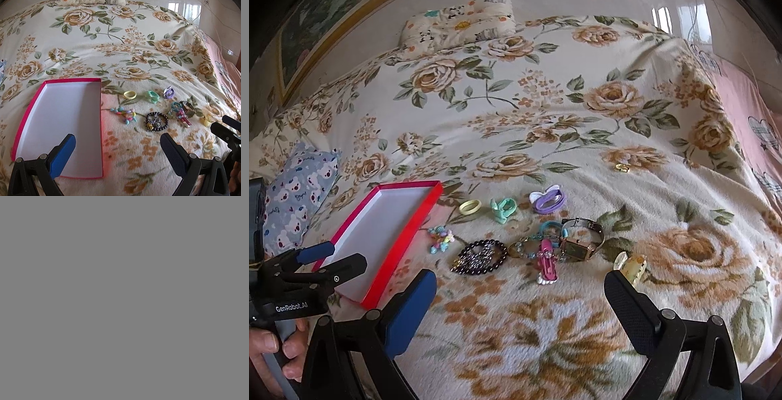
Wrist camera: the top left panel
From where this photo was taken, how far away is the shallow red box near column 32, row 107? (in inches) 9.5
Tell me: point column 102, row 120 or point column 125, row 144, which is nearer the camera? point column 125, row 144
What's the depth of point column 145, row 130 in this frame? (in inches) 9.8
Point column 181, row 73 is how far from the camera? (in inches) 20.1
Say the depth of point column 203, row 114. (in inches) 11.3
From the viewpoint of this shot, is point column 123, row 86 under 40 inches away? Yes
